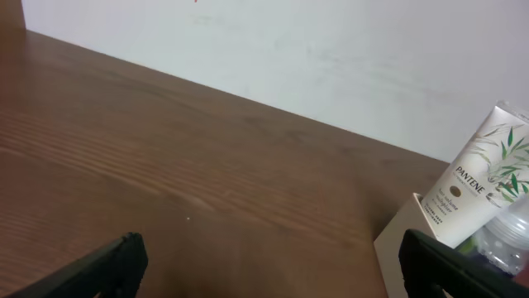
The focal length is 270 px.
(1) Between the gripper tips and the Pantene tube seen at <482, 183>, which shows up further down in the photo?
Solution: the gripper tips
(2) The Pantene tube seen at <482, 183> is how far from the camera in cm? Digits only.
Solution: 24.1
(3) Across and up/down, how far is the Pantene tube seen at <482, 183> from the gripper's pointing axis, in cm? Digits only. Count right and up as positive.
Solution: (19.6, -6.1)
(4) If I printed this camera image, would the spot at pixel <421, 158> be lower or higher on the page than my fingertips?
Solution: higher
